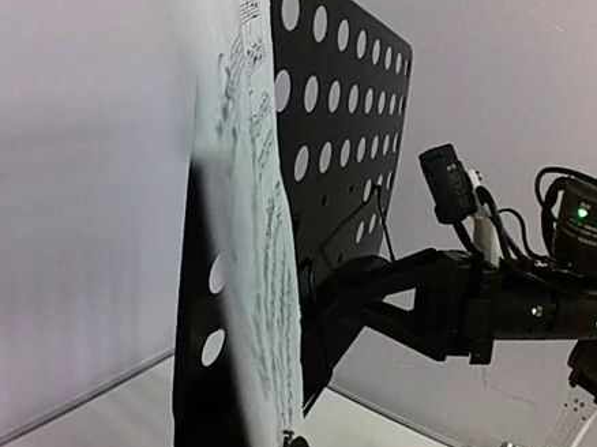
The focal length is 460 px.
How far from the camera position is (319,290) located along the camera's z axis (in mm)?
373

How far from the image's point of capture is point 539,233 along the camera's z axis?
29.37 inches

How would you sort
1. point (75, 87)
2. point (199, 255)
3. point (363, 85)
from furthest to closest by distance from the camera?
1. point (75, 87)
2. point (363, 85)
3. point (199, 255)

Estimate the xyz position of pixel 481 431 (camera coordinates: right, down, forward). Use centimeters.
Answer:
(38.9, 43.7, 86.2)

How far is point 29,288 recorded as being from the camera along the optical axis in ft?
2.069

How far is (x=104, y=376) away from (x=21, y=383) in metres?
0.201

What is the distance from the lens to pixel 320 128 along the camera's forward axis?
0.981ft

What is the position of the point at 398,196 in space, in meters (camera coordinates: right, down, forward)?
(0.189, -0.050, 0.863)

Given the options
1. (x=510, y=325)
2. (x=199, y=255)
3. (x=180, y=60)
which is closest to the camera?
(x=199, y=255)

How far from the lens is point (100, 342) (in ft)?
2.628

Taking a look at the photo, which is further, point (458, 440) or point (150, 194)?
point (458, 440)

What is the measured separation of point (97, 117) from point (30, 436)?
0.554 meters

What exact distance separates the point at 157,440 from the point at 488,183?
2.431 feet

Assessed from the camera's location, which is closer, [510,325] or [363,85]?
[510,325]

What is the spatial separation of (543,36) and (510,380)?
0.643m

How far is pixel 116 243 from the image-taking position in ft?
2.537

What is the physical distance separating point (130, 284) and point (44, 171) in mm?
304

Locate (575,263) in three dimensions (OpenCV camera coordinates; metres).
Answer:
(0.194, 0.028, 0.284)

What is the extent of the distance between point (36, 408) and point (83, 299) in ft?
0.740

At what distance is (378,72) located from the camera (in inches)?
15.08

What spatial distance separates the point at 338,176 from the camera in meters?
0.353

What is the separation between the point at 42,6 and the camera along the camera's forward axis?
20.03 inches

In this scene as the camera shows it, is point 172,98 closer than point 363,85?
No
